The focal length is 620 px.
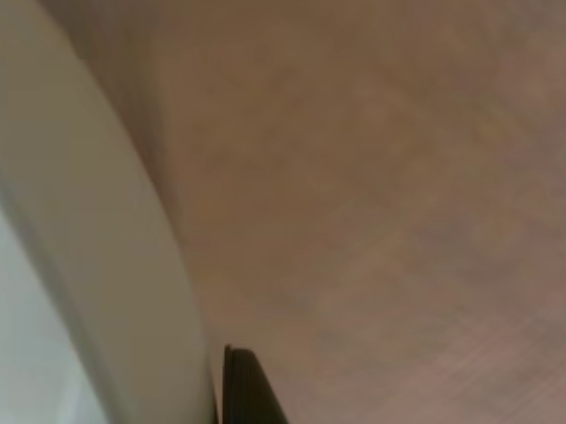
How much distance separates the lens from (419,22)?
0.149m

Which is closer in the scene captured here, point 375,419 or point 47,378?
point 47,378

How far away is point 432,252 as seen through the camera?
16.6 centimetres

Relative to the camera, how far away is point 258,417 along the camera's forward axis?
76 millimetres

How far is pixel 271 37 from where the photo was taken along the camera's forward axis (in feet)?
0.528

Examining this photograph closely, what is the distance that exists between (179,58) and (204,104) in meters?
0.015

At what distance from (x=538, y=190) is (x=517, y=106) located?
0.020 meters

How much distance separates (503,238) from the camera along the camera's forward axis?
0.523 ft

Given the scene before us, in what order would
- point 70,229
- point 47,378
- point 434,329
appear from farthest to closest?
point 434,329, point 47,378, point 70,229

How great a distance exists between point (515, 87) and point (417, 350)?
73mm

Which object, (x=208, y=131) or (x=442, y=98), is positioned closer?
(x=442, y=98)

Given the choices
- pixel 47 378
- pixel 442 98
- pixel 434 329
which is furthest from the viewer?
pixel 434 329

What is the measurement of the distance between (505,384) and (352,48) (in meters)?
0.093

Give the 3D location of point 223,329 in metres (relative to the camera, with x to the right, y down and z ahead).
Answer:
(-0.019, 0.036, 0.194)

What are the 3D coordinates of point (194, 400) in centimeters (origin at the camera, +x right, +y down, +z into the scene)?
(-1.1, 2.2, 7.5)

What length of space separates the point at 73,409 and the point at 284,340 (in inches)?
2.88

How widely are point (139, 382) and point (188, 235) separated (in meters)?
0.122

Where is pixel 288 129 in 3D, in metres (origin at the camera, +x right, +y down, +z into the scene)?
(0.001, -0.022, 0.167)

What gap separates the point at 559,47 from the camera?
0.466 ft

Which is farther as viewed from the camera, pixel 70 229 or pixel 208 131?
pixel 208 131

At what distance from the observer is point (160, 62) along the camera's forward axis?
0.174 metres

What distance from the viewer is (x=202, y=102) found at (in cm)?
17.3

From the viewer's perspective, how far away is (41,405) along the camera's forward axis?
13.2 centimetres
